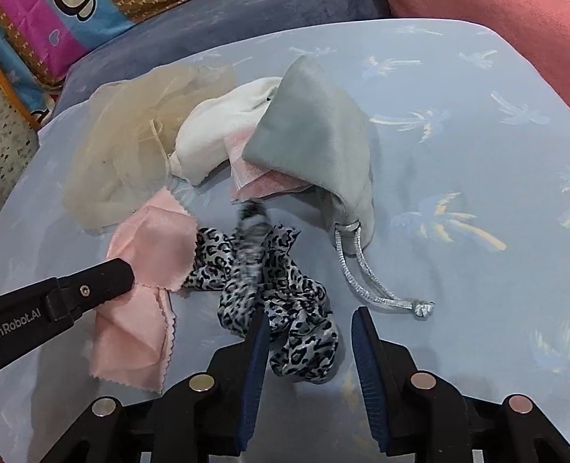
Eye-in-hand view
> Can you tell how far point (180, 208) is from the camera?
Maybe 17.6 cm.
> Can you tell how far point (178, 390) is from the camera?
Maybe 7.3 cm.
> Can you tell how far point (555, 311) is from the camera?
Maybe 11.0 cm.
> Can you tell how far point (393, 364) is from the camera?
Maybe 8.5 cm.
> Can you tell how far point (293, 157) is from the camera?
Maybe 15.0 cm.
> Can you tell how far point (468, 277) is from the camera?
Maybe 13.4 cm.
